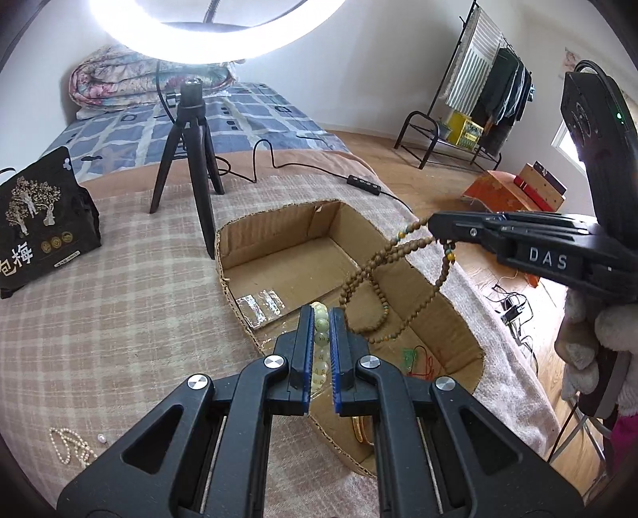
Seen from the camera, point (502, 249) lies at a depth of 3.7 inches.
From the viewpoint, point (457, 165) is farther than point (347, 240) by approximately 71.4 inches.
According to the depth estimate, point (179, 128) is 8.3 inches from the camera.
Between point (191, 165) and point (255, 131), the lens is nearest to point (191, 165).
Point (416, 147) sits 78.7 inches from the camera.
